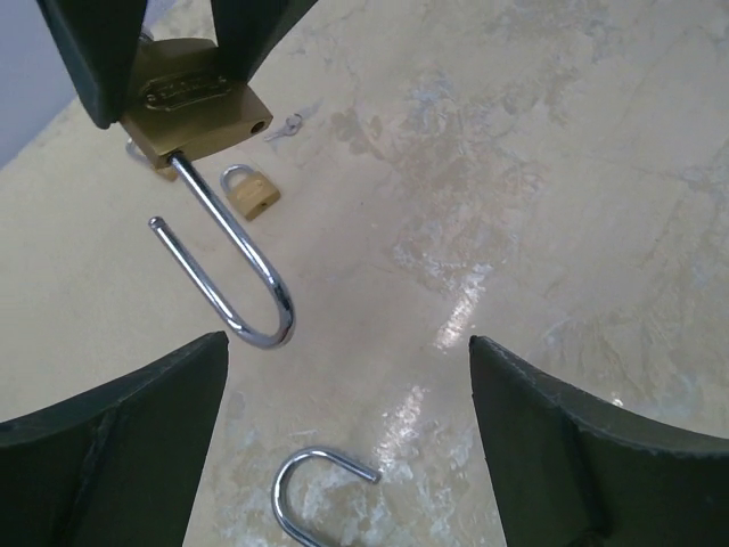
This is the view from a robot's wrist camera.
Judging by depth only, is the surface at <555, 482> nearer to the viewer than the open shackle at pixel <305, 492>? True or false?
true
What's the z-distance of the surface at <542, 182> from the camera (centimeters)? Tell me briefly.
Maybe 35.5 cm.
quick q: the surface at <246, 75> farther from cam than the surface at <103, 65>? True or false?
true
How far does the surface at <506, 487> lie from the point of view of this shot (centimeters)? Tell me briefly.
Looks like 11.2 cm.
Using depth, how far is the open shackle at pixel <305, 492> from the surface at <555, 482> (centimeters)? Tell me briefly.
~23.4 cm
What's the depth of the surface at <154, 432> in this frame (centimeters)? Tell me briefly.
Roughly 9.8 cm.
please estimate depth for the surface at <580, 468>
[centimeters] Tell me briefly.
About 7.3 cm.
